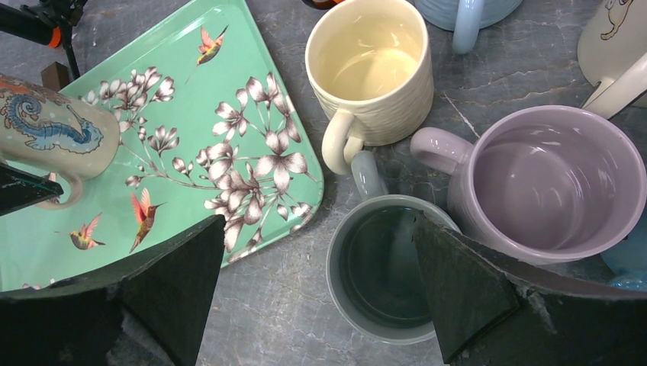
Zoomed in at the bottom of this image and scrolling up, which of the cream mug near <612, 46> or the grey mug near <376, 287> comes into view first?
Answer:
The grey mug
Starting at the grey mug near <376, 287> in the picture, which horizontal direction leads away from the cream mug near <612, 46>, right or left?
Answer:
Left
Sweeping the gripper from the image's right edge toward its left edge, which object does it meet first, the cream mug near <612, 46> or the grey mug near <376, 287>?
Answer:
The cream mug
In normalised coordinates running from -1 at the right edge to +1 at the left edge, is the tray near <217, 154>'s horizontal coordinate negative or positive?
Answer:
Positive
